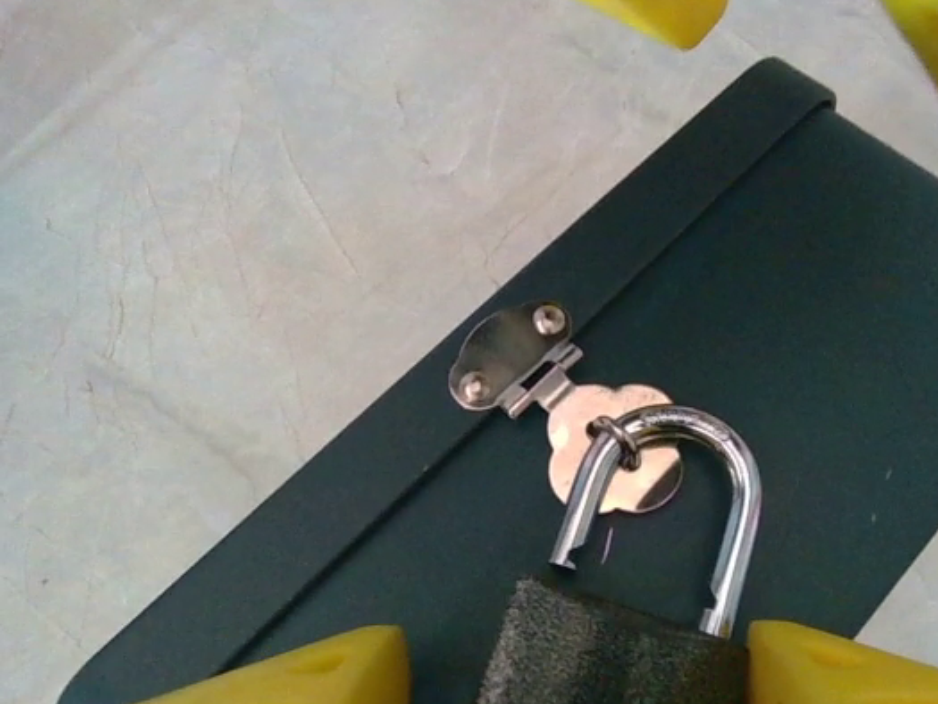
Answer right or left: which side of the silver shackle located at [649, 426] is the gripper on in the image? Left.
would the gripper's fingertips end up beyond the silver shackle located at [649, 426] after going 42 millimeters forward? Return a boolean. True
